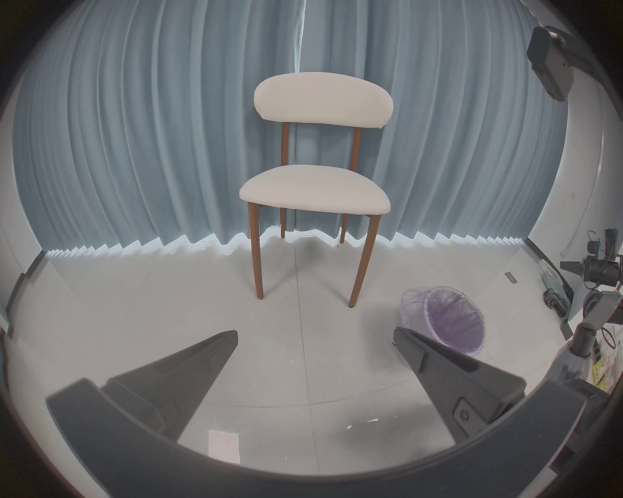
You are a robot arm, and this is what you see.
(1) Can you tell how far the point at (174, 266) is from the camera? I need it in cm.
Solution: 73.2 centimeters.
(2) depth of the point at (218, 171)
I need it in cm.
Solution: 63.9 centimeters.
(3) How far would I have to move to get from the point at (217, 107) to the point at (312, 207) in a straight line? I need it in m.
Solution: 0.600 meters.
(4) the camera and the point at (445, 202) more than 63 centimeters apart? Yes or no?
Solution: Yes.
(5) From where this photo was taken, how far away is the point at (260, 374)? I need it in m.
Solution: 0.441 meters.
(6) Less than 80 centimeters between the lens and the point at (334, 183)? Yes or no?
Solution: Yes.
